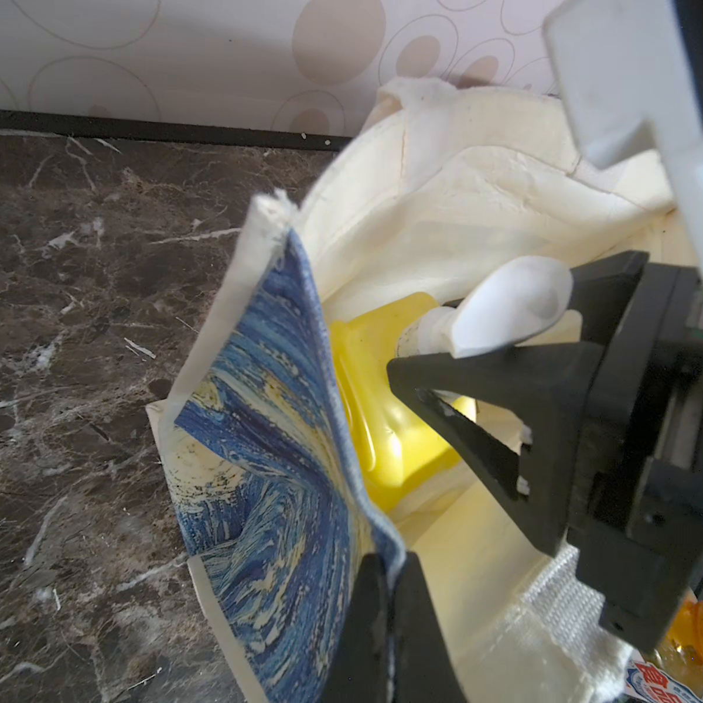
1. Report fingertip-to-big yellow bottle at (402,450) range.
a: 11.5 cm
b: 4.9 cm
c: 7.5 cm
c: 7.5 cm
